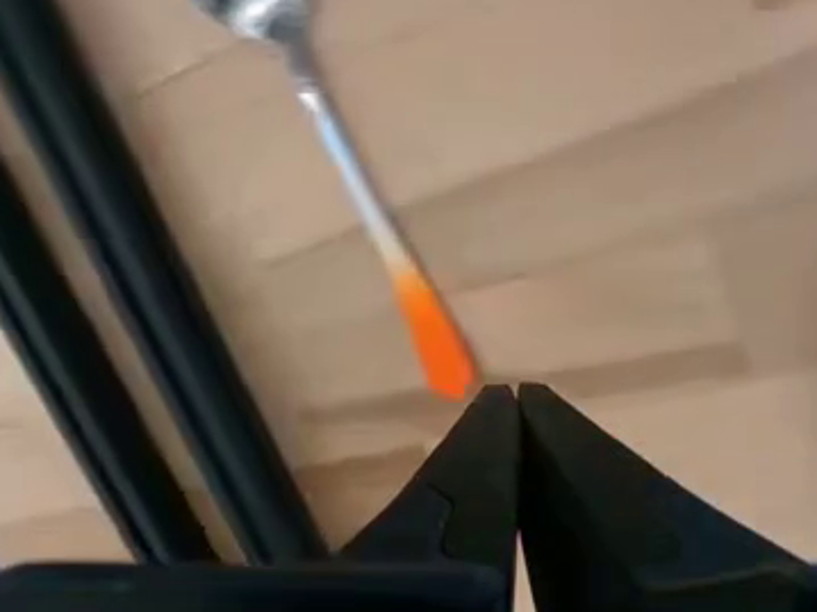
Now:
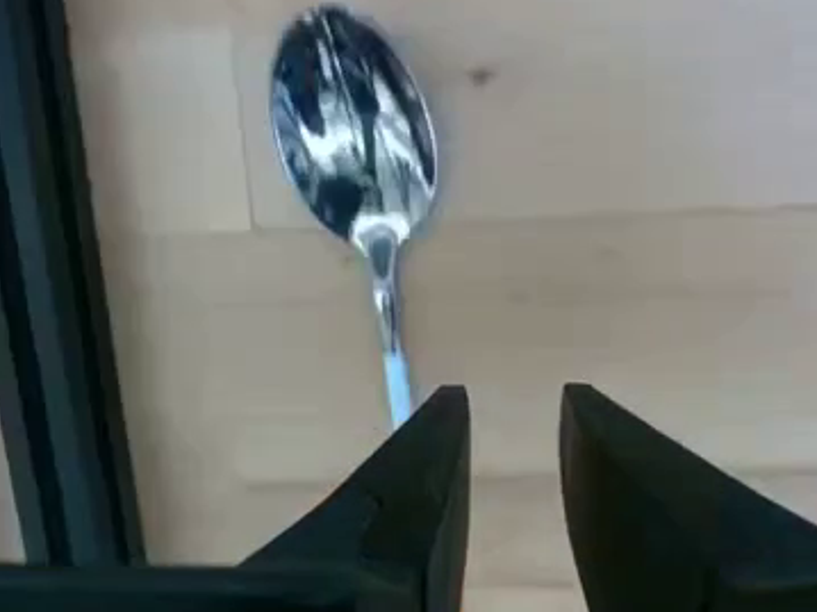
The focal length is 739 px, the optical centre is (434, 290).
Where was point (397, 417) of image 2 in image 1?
[352, 170]
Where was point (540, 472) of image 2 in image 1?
[475, 179]
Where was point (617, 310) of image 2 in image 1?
[483, 14]
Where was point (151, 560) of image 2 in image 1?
[233, 345]
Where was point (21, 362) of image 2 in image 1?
[86, 209]
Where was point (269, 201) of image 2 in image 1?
[205, 30]
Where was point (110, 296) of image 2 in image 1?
[135, 149]
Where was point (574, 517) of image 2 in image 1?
on the gripper
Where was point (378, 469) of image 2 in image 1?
on the gripper
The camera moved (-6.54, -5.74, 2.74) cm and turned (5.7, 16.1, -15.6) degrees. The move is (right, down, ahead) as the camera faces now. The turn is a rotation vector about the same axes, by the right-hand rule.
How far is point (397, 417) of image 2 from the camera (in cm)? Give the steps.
Match in image 1: (352, 170)
Lens distortion: small
Without the rotation = (352, 170) rotated by (-5.7, -16.1, 15.6) degrees = (163, 191)
Parallax in x = 163 − 397 = -234 px
Pixels from centre = 163 − 434 = -271 px
Depth = (focal length × move right − pixels from centre × move ahead) / parallax = (739 × (-6.54) − (-271) × 2.74) / (-234) = (-4833.06 − (-742.54)) / (-234) = -4090.52 / (-234) = 17.5 cm
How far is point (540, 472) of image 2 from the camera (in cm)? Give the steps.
Match in image 1: (475, 179)
Lens distortion: small
Without the rotation = (475, 179) rotated by (-5.7, -16.1, 15.6) degrees = (286, 238)
Parallax in x = 286 − 540 = -254 px
Pixels from centre = 286 − 434 = -148 px
Depth = (focal length × move right − pixels from centre × move ahead) / parallax = (739 × (-6.54) − (-148) × 2.74) / (-254) = (-4833.06 − (-405.52)) / (-254) = -4427.54 / (-254) = 17.4 cm
